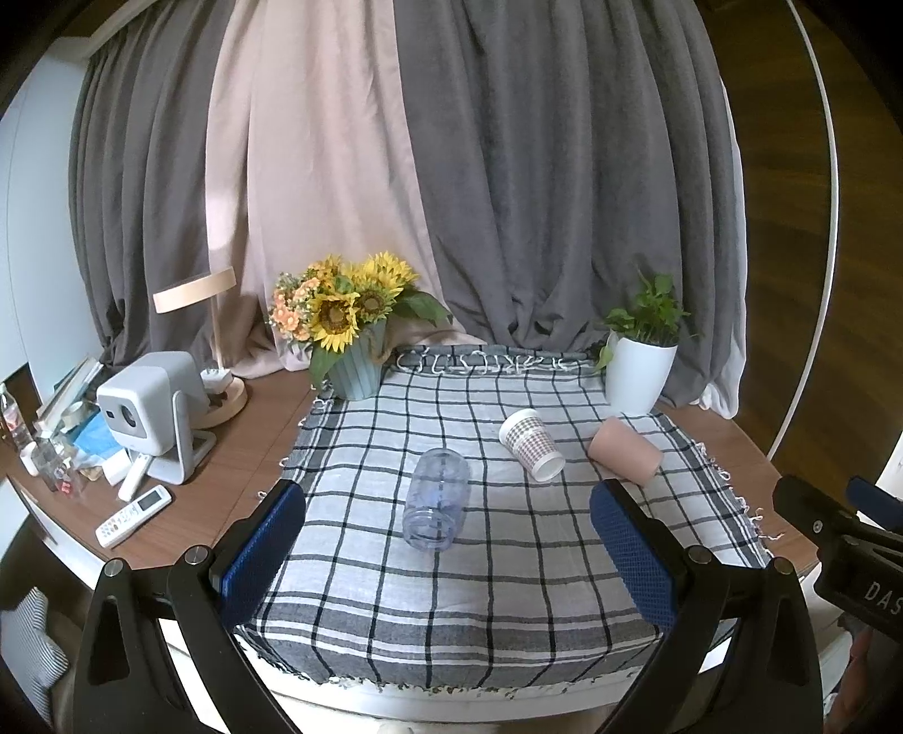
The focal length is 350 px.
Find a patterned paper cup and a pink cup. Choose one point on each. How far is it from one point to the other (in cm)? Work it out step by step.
Patterned paper cup: at (532, 445), depth ≈ 46.4 cm
Pink cup: at (625, 450), depth ≈ 44.3 cm
Gap across the image ≈ 13.7 cm
Depth gap = 46.4 - 44.3 = 2.1 cm
Straight-line distance = sqrt(gap across the image^2 + depth gap^2) = sqrt(13.7^2 + 2.1^2) = 13.9 cm
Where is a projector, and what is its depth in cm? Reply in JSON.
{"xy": [153, 404], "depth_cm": 36.6}
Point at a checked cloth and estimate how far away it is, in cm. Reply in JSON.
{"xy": [508, 565], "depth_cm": 34.9}
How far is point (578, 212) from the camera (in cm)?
55.5
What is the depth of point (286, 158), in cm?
52.7
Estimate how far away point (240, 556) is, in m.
0.066
